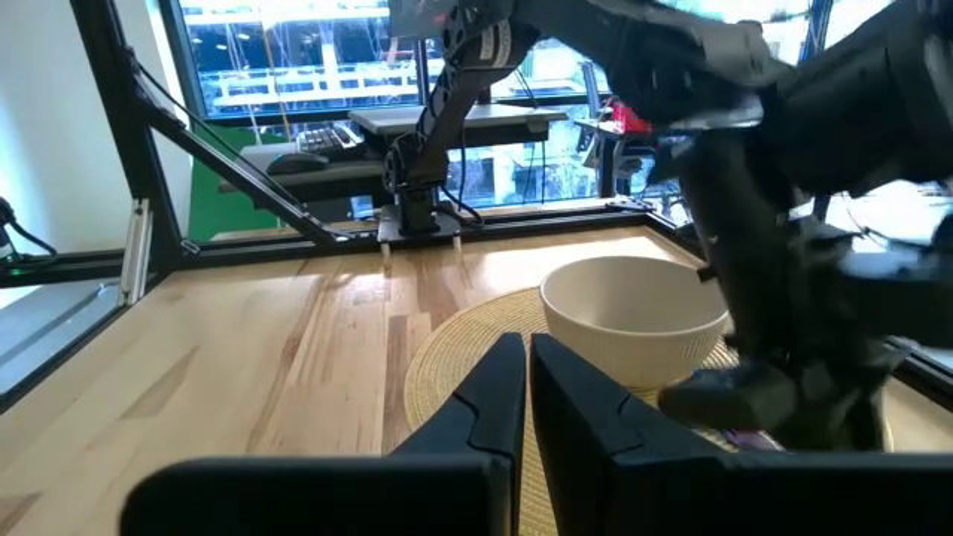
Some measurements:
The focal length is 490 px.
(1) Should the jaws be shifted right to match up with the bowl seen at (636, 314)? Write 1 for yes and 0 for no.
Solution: 1
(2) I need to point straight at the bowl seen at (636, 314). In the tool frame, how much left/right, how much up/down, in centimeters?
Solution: Shift 12.2 cm to the right and 13.1 cm down.
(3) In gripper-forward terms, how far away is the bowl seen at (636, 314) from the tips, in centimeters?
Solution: I'd say 28.8 cm.
